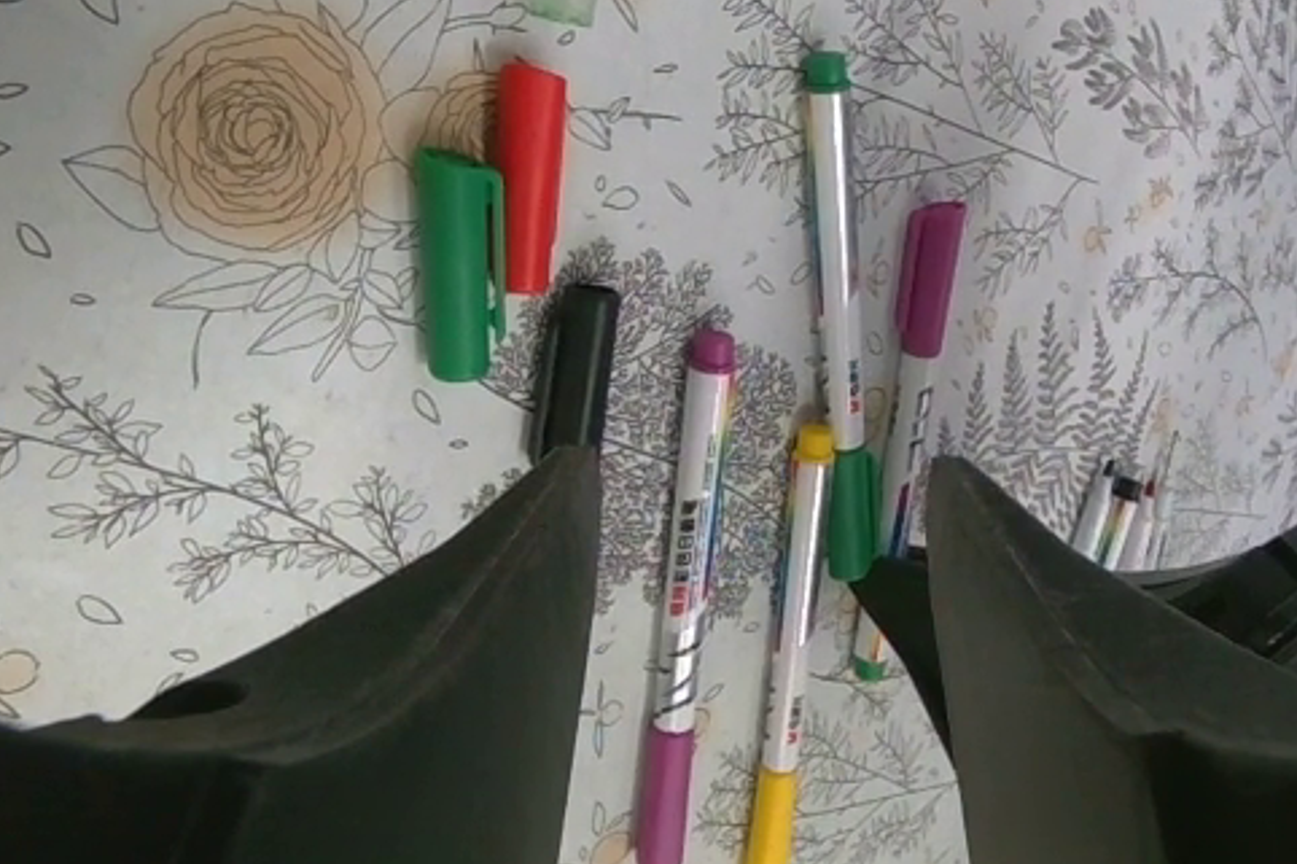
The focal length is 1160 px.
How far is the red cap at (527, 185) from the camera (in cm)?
21.0
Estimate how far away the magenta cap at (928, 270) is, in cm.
30.9
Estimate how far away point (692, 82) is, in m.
0.24
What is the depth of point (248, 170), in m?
0.18
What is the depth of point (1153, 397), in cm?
44.0
